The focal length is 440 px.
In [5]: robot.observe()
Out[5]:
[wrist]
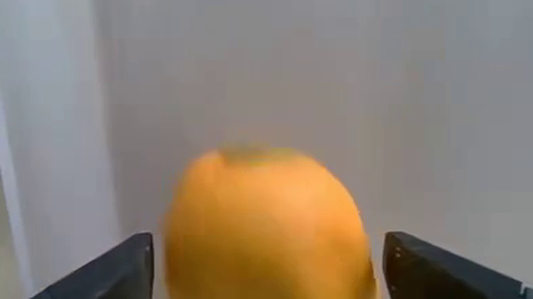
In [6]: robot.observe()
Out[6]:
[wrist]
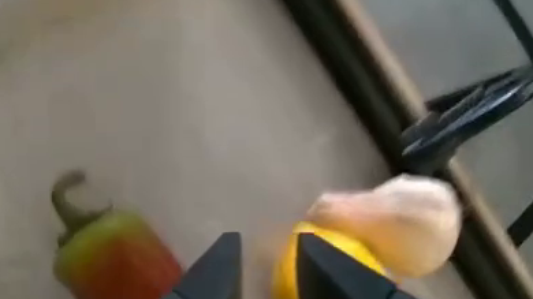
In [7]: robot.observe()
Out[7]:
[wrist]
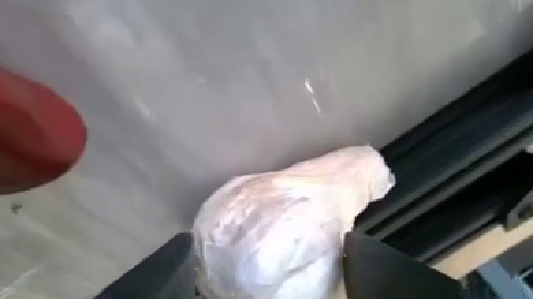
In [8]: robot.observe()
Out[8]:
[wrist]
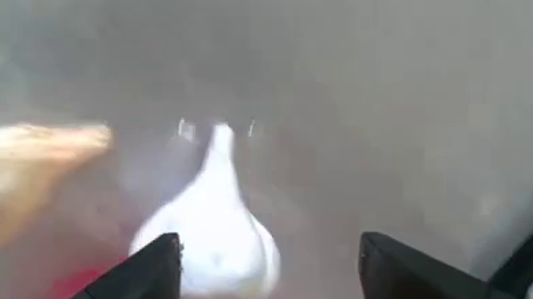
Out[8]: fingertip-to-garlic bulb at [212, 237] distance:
5.6 cm
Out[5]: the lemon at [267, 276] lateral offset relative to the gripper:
Left by 0.3 cm
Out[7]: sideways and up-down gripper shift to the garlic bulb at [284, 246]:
Right by 0.0 cm, up by 0.6 cm
